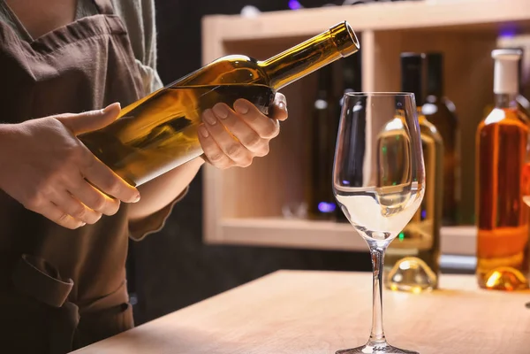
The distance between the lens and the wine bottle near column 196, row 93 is 1.2 meters.
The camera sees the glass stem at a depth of 1.1 meters.
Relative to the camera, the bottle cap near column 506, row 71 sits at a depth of 1.5 meters.
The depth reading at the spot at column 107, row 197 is 1.1 meters.
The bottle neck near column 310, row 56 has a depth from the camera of 1.2 meters.
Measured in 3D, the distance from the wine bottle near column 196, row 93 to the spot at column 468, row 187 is 0.8 meters.
